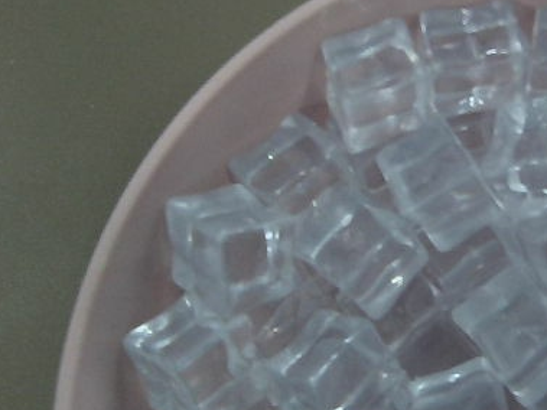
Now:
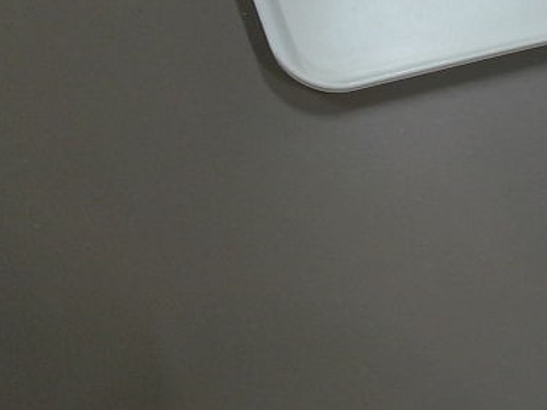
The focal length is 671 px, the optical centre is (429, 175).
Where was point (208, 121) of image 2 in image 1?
out of view
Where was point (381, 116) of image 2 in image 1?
out of view
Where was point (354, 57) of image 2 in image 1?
out of view
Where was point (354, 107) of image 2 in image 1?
out of view
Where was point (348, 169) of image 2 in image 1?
out of view
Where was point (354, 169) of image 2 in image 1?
out of view
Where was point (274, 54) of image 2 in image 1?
out of view
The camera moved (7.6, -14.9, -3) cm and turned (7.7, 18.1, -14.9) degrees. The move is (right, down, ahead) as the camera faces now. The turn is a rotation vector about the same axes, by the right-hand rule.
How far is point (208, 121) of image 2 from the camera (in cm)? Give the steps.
Same point in image 1: out of view, so can't triangulate
Estimated depth ≈ 34.0 cm
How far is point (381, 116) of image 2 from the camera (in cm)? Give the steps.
Same point in image 1: out of view, so can't triangulate
Estimated depth ≈ 36.6 cm
